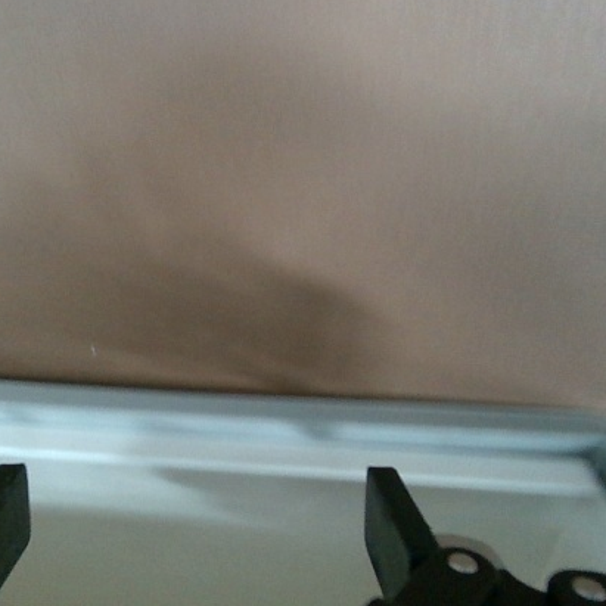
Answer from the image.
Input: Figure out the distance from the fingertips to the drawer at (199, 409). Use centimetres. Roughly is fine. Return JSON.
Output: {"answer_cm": 3}
